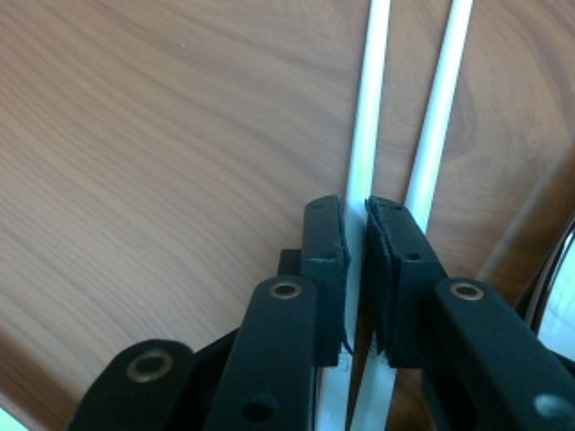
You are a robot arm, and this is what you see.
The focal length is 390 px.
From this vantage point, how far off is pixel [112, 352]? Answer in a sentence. Pixel [112, 352] sits about 10.9 cm away.
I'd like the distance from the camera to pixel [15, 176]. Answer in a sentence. The camera is 11.6 cm from pixel [15, 176].
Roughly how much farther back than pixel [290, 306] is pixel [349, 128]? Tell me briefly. About 5.6 cm.
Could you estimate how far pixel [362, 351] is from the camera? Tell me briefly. 9.9 cm, roughly.
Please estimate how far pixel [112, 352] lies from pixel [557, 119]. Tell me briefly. Looks like 15.0 cm.
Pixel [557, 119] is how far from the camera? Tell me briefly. Approximately 11.8 cm.
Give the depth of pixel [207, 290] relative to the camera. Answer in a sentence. It's roughly 11.1 cm from the lens.
